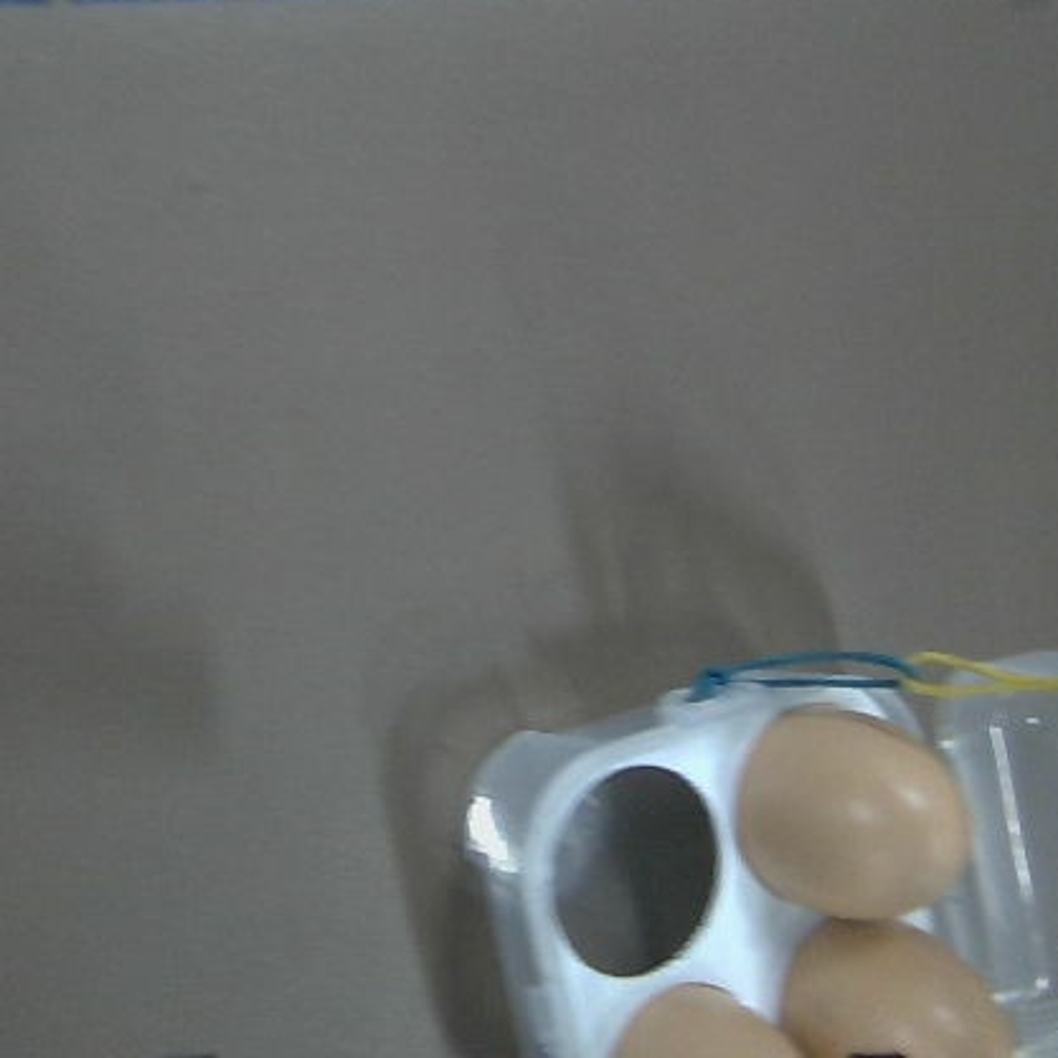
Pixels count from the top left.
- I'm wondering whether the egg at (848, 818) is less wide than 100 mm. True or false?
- true
